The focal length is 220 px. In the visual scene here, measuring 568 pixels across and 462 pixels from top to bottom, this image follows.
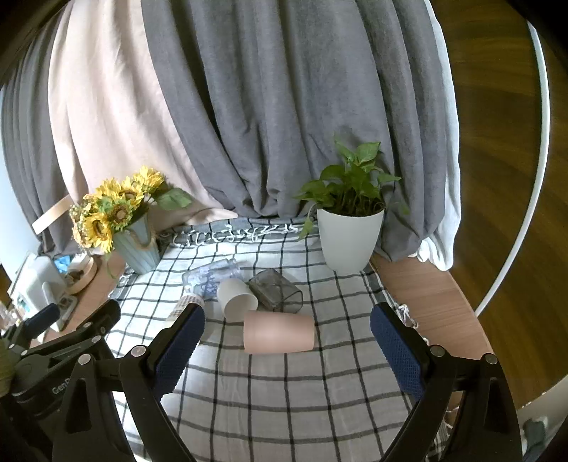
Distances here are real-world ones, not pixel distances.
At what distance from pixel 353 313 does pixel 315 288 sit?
9.9cm

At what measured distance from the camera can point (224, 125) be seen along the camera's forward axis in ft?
1.453

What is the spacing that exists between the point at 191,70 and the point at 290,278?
0.548 meters

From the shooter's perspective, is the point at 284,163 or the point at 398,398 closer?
the point at 398,398

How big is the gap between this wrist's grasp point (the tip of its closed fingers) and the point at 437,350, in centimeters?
8.8

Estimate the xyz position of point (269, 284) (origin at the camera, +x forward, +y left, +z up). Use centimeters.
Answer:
(40.3, 3.2, -7.4)

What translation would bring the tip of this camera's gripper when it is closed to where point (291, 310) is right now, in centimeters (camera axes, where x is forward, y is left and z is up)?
(26.7, -0.7, -8.8)

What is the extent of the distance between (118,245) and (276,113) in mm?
490

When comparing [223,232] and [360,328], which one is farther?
[223,232]

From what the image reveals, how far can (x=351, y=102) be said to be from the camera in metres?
0.359

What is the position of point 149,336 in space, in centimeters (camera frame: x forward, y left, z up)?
(36.1, 28.5, -19.1)

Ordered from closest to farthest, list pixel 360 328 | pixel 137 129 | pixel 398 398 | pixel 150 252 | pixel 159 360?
pixel 159 360, pixel 398 398, pixel 360 328, pixel 137 129, pixel 150 252

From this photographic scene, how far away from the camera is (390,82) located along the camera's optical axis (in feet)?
0.970

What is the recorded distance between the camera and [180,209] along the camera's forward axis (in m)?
0.597

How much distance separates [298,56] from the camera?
1.262ft

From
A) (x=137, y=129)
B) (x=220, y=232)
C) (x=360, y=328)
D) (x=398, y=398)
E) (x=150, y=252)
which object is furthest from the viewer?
(x=220, y=232)

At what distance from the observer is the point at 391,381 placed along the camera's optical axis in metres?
0.264

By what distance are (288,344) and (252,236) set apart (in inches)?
13.70

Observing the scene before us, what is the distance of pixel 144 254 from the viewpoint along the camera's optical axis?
1.635ft

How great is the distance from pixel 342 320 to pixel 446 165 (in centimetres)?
37.7

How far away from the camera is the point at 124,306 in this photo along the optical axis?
42.4cm

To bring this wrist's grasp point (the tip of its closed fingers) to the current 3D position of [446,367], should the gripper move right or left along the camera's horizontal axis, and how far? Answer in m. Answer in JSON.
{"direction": "right", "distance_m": 0.057}

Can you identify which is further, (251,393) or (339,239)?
(339,239)

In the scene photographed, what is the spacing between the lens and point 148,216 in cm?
48.5

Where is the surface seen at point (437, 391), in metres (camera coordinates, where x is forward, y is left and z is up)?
(0.046, -0.048, -0.047)

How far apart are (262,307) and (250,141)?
0.381m

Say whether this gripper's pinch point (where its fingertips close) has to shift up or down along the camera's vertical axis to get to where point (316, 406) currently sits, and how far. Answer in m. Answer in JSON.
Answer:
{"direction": "down", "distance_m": 0.199}
